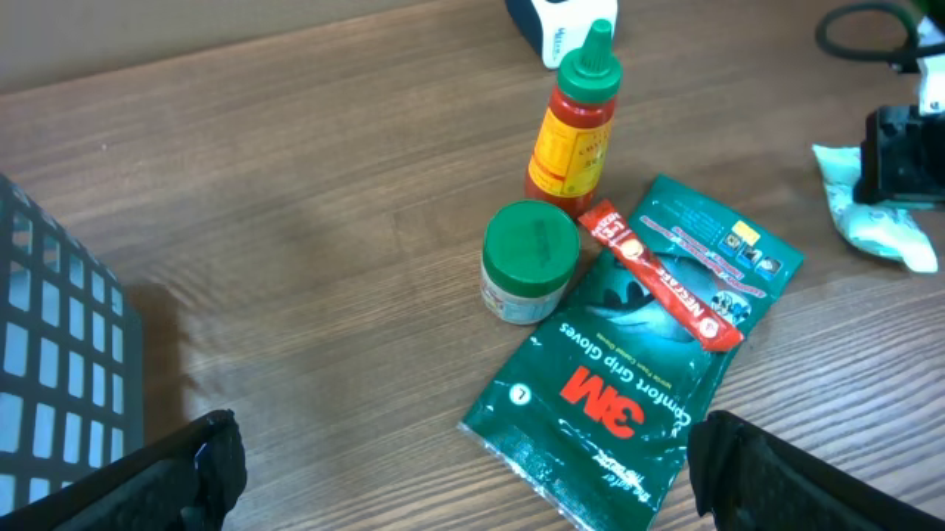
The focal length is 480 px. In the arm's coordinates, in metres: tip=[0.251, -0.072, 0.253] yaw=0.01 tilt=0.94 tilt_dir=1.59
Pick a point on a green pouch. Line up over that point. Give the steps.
Green pouch: at (585, 412)
Spot straight below the gripper: (474, 492)
Gap right in the image ≈ 0.079 m
Gap up in the image ≈ 0.052 m
Image right, in the arm's axes = (cos(yaw), sin(yaw)) = (cos(0.01), sin(0.01)) = (1.000, 0.010)
Image up, in the arm's axes = (-sin(yaw), cos(yaw)) = (-0.010, 1.000)
Move = gap right × image right + gap up × image up = 0.079 × (1.000, 0.010) + 0.052 × (-0.010, 1.000) = (0.078, 0.053) m
Target = tip + move = (0.251, -0.072) + (0.078, 0.053) = (0.329, -0.019) m
Distance to move = √(0.078² + 0.053²) = 0.094 m
Lined up already (within 0.02 m)? 0.094 ≥ 0.02, so no
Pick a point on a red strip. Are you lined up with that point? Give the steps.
Red strip: at (710, 329)
Spot straight below the gripper: (474, 492)
Gap right in the image ≈ 0.181 m
Gap up in the image ≈ 0.115 m
Image right, in the arm's axes = (cos(yaw), sin(yaw)) = (cos(0.01), sin(0.01)) = (1.000, 0.010)
Image up, in the arm's axes = (-sin(yaw), cos(yaw)) = (-0.010, 1.000)
Move = gap right × image right + gap up × image up = 0.181 × (1.000, 0.010) + 0.115 × (-0.010, 1.000) = (0.180, 0.117) m
Target = tip + move = (0.251, -0.072) + (0.180, 0.117) = (0.431, 0.045) m
Distance to move = √(0.180² + 0.117²) = 0.215 m
Lined up (within 0.02 m)? 0.215 ≥ 0.02, so no
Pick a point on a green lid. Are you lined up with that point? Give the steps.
Green lid: at (533, 242)
Spot straight below the gripper: (474, 492)
Gap right in the image ≈ 0.039 m
Gap up in the image ≈ 0.152 m
Image right, in the arm's axes = (cos(yaw), sin(yaw)) = (cos(0.01), sin(0.01)) = (1.000, 0.010)
Image up, in the arm's axes = (-sin(yaw), cos(yaw)) = (-0.010, 1.000)
Move = gap right × image right + gap up × image up = 0.039 × (1.000, 0.010) + 0.152 × (-0.010, 1.000) = (0.037, 0.152) m
Target = tip + move = (0.251, -0.072) + (0.037, 0.152) = (0.288, 0.080) m
Distance to move = √(0.037² + 0.152²) = 0.156 m
Lined up (within 0.02 m)? 0.156 ≥ 0.02, so no
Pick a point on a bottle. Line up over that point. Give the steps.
Bottle: at (563, 174)
Spot straight below the gripper: (474, 492)
Gap right in the image ≈ 0.065 m
Gap up in the image ≈ 0.218 m
Image right, in the arm's axes = (cos(yaw), sin(yaw)) = (cos(0.01), sin(0.01)) = (1.000, 0.010)
Image up, in the arm's axes = (-sin(yaw), cos(yaw)) = (-0.010, 1.000)
Move = gap right × image right + gap up × image up = 0.065 × (1.000, 0.010) + 0.218 × (-0.010, 1.000) = (0.063, 0.219) m
Target = tip + move = (0.251, -0.072) + (0.063, 0.219) = (0.314, 0.147) m
Distance to move = √(0.063² + 0.219²) = 0.228 m
Lined up already (within 0.02 m)? 0.228 ≥ 0.02, so no
